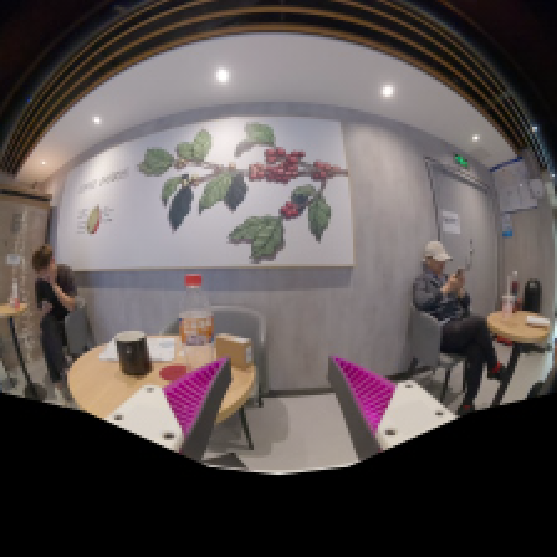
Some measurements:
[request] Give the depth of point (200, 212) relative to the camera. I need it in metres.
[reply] It's about 1.43 meters away.
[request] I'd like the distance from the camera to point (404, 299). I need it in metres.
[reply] Looks like 1.57 meters.
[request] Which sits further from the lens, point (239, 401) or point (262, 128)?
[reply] Point (262, 128), it's more distant.
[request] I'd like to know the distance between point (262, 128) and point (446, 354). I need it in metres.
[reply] Around 2.13 meters, point to point.
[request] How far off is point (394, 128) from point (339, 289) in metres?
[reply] It comes to 1.68 meters.
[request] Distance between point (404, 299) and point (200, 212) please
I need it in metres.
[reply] ~1.72 meters
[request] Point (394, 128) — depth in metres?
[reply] Somewhere near 1.49 meters.
